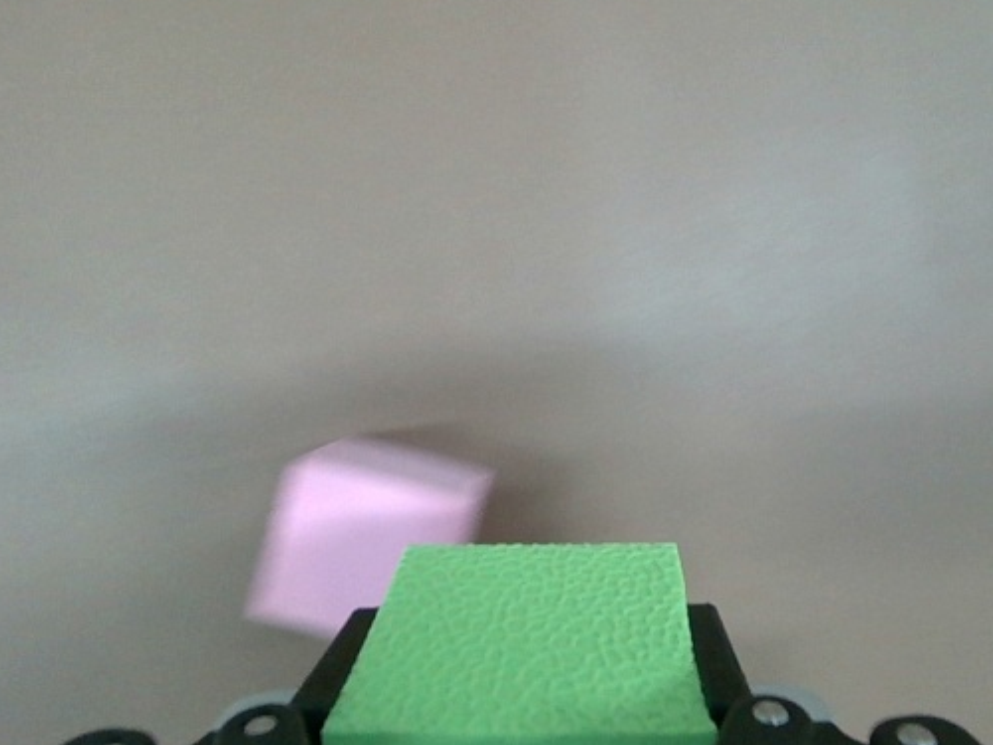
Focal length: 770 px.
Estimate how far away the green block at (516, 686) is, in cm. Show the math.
True span ≈ 5.7 cm
Opposite edges: (346, 686), (698, 686)
Span in pixels = 698 − 346 = 352 px
Depth = focal length × true span ÷ span in pixels = 770 × 5.7 ÷ 352 = 12.5 cm
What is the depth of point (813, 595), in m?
0.338
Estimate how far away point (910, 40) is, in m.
0.333
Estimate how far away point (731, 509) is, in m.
0.337
